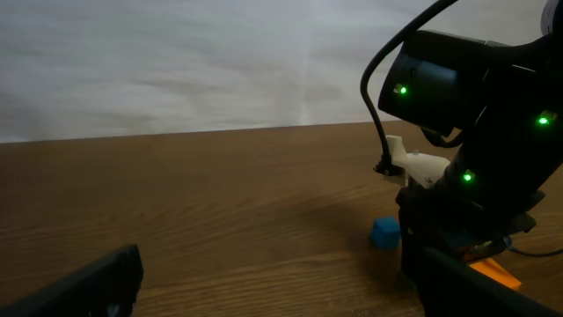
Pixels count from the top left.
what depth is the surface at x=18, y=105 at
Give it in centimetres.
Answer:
51.1 cm
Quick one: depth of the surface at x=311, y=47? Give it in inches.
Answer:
23.9 in
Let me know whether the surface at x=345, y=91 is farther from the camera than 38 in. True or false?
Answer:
false
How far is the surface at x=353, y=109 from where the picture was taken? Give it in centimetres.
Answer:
71.1 cm
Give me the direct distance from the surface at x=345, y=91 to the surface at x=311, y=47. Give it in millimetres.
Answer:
138 mm
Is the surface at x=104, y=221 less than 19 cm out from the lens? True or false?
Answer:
false
